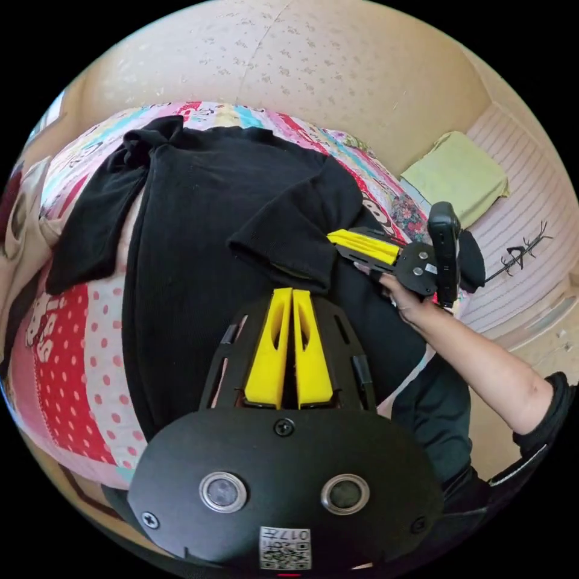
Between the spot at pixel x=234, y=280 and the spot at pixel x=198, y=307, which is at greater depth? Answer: the spot at pixel x=234, y=280
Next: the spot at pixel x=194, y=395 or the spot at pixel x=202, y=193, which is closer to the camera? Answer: the spot at pixel x=194, y=395
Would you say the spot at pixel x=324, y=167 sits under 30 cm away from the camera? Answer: no
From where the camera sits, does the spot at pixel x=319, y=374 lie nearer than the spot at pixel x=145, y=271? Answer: yes
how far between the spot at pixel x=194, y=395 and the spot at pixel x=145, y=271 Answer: approximately 12.1 cm
